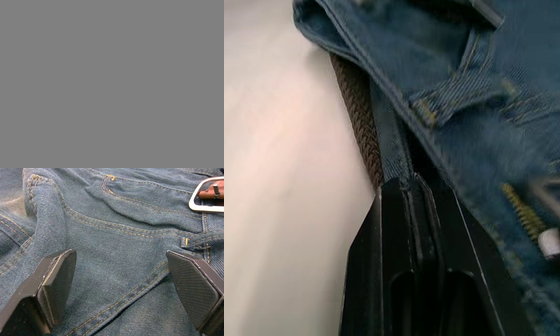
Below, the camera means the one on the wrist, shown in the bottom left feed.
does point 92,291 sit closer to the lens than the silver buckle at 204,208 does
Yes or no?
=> yes
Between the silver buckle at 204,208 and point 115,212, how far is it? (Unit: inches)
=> roughly 3.5 inches
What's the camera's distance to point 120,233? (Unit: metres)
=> It's roughly 0.135 metres from the lens.
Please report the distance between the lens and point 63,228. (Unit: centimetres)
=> About 11.8 centimetres from the camera.
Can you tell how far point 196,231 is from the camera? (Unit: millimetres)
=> It's roughly 121 millimetres from the lens.
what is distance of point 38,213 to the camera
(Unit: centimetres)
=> It's roughly 11.1 centimetres from the lens.
